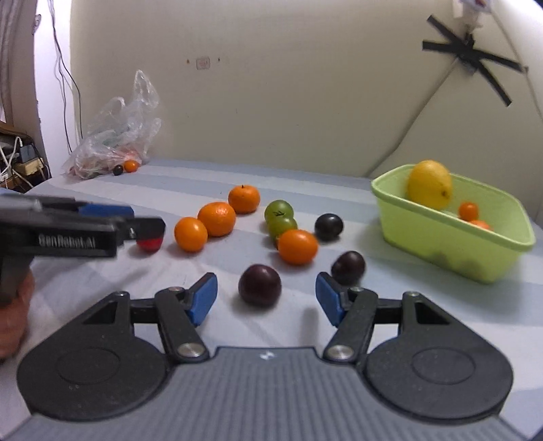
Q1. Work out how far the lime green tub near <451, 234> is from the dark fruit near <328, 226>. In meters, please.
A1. 0.113 meters

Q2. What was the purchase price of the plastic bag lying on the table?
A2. The price of the plastic bag cannot be determined from this photo.

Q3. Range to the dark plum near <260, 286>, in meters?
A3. 0.161 meters

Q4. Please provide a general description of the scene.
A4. A number of small, rounded, fruit-like items in orange, green and dark colours are spread across a pale tabletop. A green container holding similar items stands on the right, and a clear plastic bag lies towards the back left. Black gripper parts are visible in the foreground, with a plain light wall behind the table.

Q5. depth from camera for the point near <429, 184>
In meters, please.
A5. 0.246 meters

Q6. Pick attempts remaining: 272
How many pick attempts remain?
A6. 272 pick attempts.

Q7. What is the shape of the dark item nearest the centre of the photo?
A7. Rounded, roughly spherical.

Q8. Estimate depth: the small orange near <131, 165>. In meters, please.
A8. 0.485 meters

